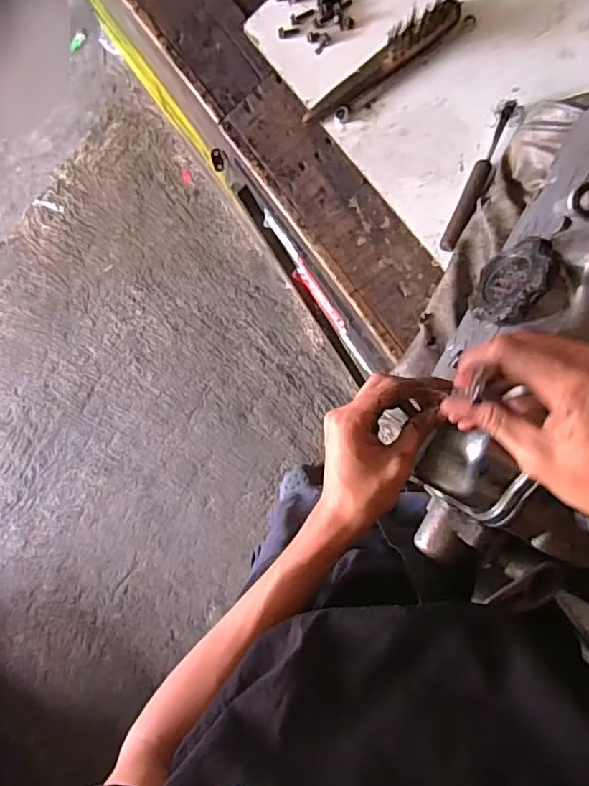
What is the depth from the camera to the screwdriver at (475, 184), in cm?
64.0
